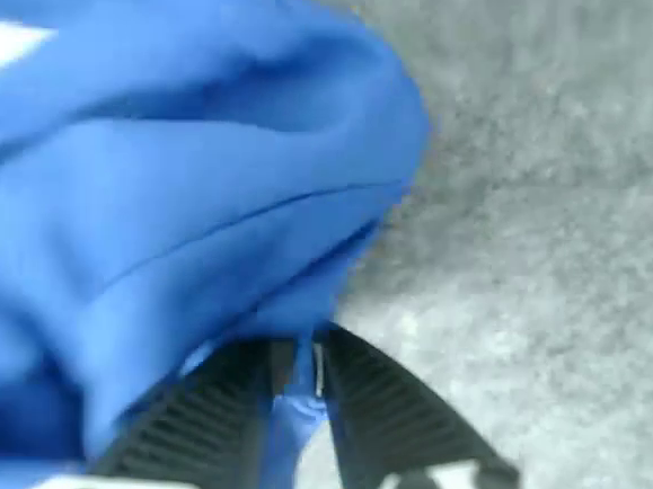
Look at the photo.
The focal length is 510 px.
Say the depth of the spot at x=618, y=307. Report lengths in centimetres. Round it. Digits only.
13
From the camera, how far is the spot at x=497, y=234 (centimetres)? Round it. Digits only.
12
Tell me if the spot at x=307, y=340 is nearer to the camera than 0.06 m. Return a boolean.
false
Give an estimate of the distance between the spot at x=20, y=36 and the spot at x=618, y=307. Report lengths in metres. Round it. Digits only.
0.15
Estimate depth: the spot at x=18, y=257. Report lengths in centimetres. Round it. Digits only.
10
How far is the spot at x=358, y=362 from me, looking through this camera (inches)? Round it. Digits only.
4
